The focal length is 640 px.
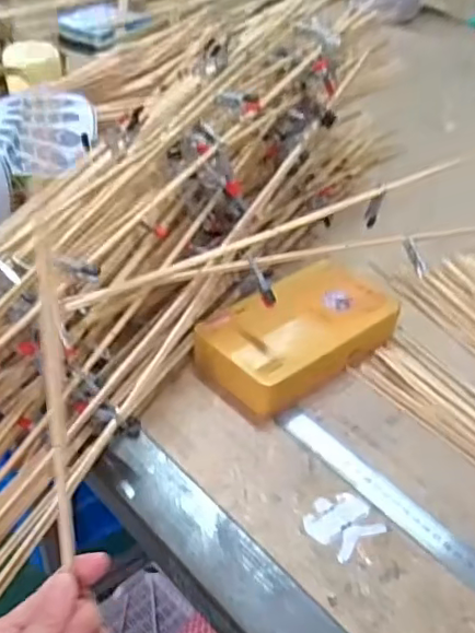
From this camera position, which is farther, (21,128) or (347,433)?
(21,128)

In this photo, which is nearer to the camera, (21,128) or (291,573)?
(291,573)

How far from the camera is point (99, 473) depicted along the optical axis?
0.501m

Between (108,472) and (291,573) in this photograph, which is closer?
(291,573)

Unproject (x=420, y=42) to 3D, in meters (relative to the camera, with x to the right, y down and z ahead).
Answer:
(0.313, -0.454, 1.285)

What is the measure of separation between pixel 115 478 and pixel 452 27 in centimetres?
114.4

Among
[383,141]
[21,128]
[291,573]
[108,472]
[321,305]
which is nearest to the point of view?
[291,573]

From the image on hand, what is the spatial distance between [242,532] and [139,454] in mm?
111

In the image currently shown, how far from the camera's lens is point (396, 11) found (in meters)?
1.378

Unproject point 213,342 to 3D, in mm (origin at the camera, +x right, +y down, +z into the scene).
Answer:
(-22, 28, 576)

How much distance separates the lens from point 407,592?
0.435m

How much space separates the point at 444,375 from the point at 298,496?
0.677ft

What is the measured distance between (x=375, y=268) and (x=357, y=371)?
7.13 inches

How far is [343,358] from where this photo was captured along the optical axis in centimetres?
60.8

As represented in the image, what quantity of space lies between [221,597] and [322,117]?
48.1cm

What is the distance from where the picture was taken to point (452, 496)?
0.503 metres

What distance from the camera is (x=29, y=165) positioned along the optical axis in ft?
2.356

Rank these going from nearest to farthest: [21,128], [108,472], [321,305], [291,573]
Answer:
[291,573] < [108,472] < [321,305] < [21,128]

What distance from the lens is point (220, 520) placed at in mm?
469

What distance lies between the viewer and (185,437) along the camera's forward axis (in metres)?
0.537

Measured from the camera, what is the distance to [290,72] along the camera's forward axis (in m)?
0.683

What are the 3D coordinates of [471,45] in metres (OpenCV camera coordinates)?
(0.394, -0.440, 1.268)

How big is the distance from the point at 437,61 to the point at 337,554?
989 mm
